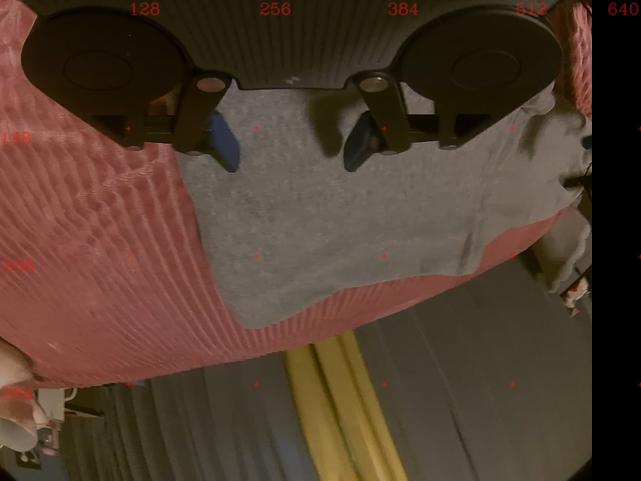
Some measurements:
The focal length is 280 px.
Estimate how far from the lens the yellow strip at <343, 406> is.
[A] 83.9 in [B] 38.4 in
B
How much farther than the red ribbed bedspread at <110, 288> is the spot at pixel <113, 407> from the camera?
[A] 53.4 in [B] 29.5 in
B
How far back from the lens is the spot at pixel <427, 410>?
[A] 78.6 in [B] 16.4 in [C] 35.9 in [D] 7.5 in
C
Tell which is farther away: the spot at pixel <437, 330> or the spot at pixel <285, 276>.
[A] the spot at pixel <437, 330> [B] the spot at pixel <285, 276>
A
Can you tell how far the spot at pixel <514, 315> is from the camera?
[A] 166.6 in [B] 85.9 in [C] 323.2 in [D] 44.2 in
D
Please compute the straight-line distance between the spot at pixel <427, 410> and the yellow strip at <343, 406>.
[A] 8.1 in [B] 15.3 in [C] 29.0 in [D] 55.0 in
B
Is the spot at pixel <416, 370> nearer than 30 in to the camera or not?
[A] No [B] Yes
A
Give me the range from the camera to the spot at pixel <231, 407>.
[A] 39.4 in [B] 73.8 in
A
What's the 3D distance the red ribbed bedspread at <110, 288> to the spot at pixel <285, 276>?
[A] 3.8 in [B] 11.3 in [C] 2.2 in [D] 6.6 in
D
